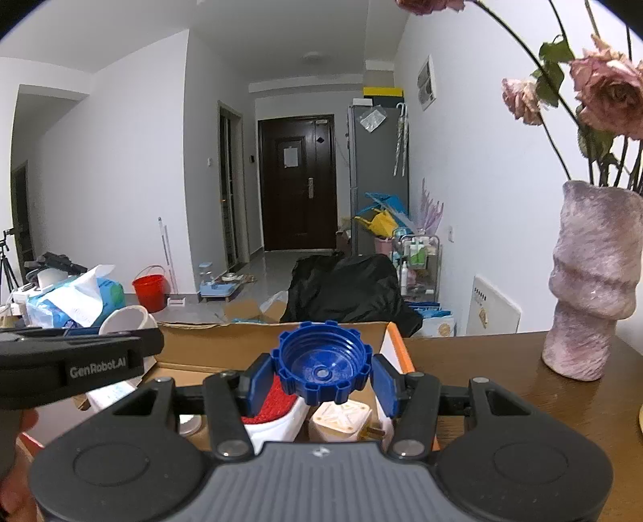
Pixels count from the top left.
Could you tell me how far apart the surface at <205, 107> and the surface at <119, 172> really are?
around 1.08 m
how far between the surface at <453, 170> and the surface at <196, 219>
around 2.20 m
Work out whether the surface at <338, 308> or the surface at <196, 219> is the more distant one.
the surface at <196, 219>
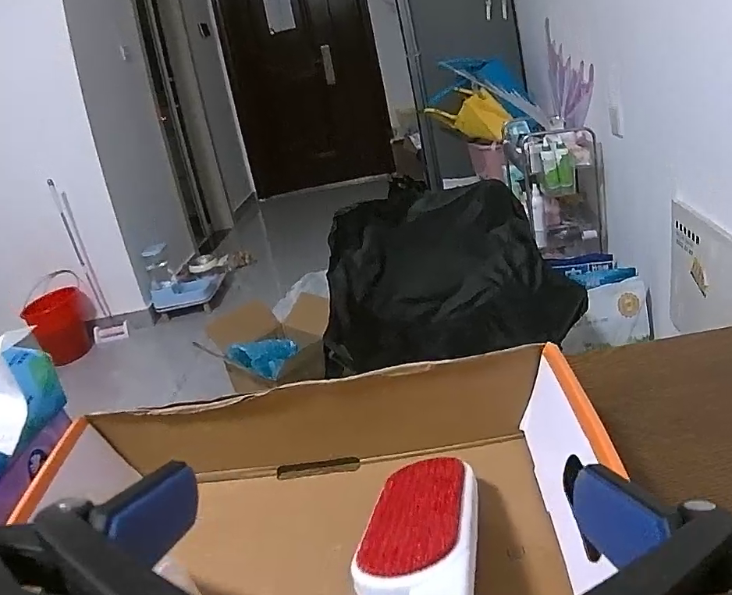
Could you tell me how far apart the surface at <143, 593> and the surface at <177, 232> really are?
around 3.30 m
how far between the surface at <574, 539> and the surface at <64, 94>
around 2.67 m
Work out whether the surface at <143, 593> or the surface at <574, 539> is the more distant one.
the surface at <574, 539>
